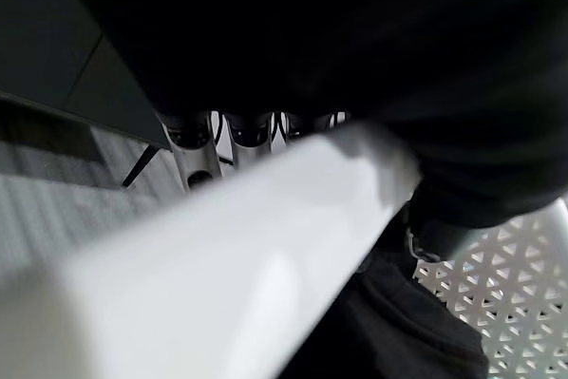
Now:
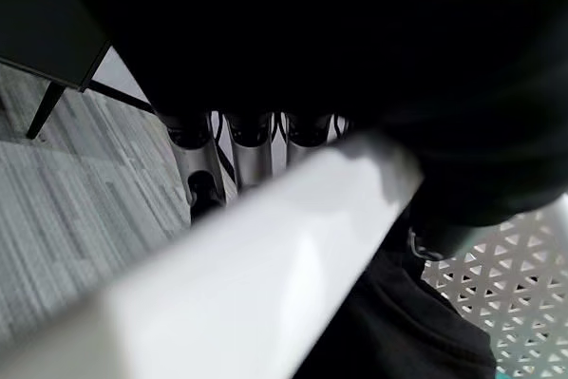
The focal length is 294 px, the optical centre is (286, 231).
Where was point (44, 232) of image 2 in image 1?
hidden
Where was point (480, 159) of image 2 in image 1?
on the gripper
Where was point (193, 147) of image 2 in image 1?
on the gripper
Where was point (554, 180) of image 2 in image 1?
on the gripper
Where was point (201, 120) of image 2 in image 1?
on the gripper
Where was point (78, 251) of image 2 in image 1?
hidden
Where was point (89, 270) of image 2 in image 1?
hidden
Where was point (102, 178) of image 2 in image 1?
hidden
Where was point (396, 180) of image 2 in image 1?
moved
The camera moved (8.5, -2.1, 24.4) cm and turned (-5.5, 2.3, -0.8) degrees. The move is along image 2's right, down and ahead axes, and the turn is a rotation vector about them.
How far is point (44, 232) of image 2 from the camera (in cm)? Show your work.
Same point in image 1: hidden, so can't triangulate
Estimated depth ≈ 75.1 cm
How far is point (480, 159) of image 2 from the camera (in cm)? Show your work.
Same point in image 1: it moves with the camera, so can't triangulate
Estimated depth ≈ 6.4 cm
